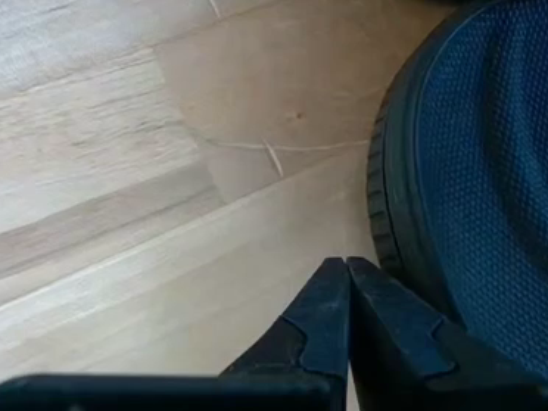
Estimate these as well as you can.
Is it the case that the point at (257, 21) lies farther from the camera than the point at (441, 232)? yes
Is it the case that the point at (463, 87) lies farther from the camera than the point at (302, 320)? yes
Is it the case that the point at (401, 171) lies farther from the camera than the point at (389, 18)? no
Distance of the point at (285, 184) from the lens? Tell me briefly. Roughly 127 millimetres from the viewpoint.
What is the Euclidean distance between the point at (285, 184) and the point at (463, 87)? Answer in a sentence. I'd say 52 millimetres.
